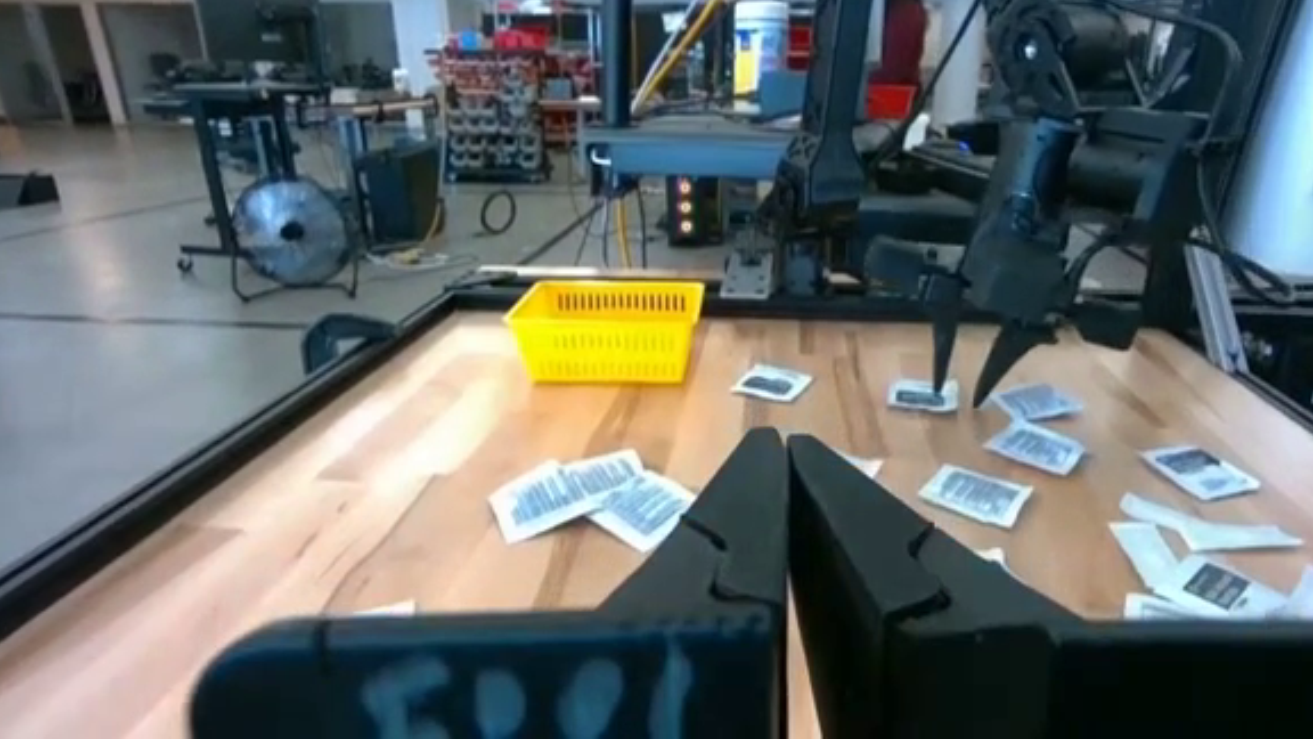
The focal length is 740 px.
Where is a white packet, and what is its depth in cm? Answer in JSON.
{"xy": [1029, 443], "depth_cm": 49.1}
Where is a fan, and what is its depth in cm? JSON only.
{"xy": [290, 217], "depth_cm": 282.3}
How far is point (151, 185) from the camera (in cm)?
393.6
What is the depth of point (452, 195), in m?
3.986
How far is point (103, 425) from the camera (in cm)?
191.1
